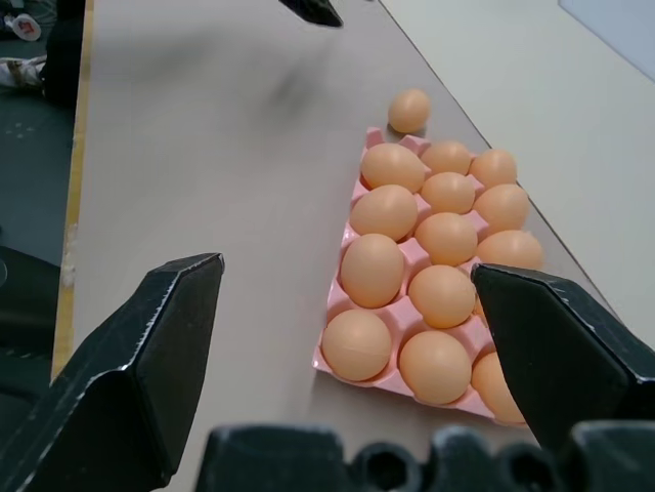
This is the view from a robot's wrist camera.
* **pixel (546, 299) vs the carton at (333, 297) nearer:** pixel (546, 299)
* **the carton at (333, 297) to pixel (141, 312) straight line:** 18.1 cm
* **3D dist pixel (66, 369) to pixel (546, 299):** 7.9 cm
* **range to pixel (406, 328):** 23.6 cm
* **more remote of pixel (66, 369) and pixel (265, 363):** pixel (265, 363)
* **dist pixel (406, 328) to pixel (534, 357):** 16.2 cm
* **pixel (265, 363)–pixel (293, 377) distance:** 1.9 cm
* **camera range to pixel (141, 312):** 6.5 cm
